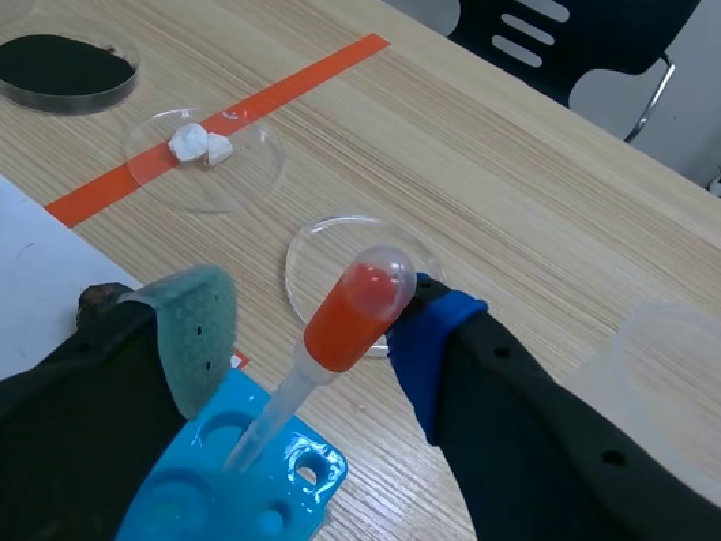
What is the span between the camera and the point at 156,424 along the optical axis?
0.087 metres

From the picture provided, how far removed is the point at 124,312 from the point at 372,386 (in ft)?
0.602

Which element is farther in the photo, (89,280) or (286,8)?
(286,8)

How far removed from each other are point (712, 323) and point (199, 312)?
0.362 metres

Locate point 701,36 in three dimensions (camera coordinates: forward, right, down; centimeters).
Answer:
(126.7, 81.3, -56.0)

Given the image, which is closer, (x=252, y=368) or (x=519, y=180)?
(x=252, y=368)

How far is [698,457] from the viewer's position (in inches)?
10.86

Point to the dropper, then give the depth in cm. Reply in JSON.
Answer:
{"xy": [353, 311], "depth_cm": 9.0}

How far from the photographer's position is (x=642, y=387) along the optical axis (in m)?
0.296

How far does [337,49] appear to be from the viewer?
1.422 ft

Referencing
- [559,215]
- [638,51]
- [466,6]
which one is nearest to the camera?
[559,215]

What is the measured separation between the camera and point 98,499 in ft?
0.235

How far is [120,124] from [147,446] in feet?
0.923

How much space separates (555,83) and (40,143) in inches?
37.70

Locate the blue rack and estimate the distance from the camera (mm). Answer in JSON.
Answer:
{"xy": [235, 500], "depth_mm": 140}

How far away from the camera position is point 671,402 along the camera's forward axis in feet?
0.967

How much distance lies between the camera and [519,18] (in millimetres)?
965

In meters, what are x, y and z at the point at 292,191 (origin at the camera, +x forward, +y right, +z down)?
(0.320, -0.041, -0.047)

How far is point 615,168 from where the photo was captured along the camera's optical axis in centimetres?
43.3
